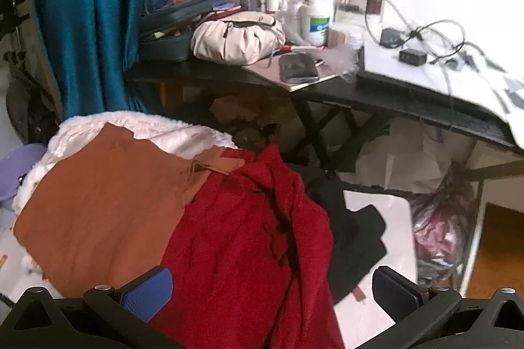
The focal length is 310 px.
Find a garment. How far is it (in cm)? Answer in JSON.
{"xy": [246, 256], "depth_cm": 48.7}
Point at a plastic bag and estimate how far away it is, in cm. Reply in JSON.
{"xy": [444, 216], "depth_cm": 99.2}
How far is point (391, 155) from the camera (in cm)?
96.1
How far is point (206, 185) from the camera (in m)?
0.537
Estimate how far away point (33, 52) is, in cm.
132.5
